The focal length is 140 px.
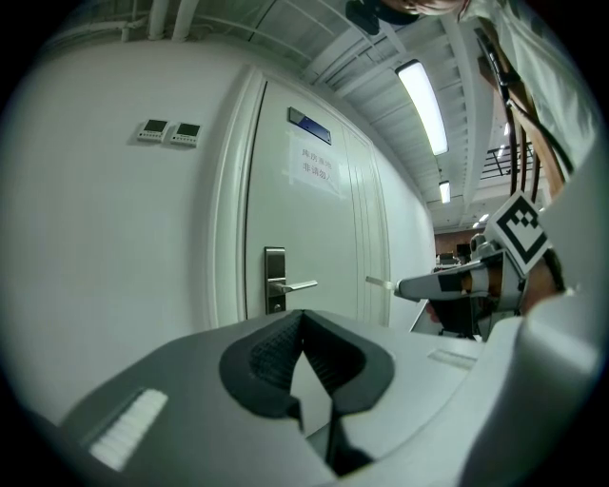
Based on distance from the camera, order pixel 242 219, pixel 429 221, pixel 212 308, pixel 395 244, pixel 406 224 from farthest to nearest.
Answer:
1. pixel 429 221
2. pixel 406 224
3. pixel 395 244
4. pixel 242 219
5. pixel 212 308

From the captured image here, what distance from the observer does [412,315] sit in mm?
1404

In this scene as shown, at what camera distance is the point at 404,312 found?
120.7 cm

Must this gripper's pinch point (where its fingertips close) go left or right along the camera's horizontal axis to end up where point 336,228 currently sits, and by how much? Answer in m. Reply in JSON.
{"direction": "right", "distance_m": 0.147}

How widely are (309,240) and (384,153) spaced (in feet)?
4.987

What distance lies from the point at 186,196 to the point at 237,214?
0.148 metres

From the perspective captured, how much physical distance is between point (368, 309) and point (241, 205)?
2.719 ft

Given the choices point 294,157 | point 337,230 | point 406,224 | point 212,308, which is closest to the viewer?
point 212,308

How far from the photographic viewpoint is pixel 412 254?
1447 millimetres

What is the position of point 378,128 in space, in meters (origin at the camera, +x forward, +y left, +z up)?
(1.263, -0.872, 1.329)

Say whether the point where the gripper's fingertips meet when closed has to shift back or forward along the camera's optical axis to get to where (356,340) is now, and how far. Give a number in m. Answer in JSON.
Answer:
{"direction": "back", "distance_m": 0.053}

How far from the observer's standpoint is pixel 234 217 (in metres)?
0.381

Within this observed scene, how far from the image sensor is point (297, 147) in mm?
543

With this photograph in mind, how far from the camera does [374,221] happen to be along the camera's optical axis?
0.863m

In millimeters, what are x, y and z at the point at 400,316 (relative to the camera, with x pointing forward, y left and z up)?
(1114, -922, -673)

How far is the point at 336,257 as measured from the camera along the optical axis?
617mm

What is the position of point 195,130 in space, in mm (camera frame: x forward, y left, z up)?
(309, 325, 350)

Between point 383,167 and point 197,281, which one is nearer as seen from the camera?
point 197,281

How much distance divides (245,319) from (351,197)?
738 millimetres

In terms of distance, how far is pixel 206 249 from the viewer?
0.319 meters

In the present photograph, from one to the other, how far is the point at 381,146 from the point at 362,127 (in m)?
0.394

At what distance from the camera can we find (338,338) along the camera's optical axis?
64 mm

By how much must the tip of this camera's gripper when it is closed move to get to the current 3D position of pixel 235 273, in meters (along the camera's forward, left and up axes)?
(0.262, 0.191, -0.026)

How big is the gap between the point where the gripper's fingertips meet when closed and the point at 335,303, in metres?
0.539

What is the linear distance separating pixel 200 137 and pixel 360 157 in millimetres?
939

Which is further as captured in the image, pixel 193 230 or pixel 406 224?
pixel 406 224

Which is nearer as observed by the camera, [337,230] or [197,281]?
[197,281]
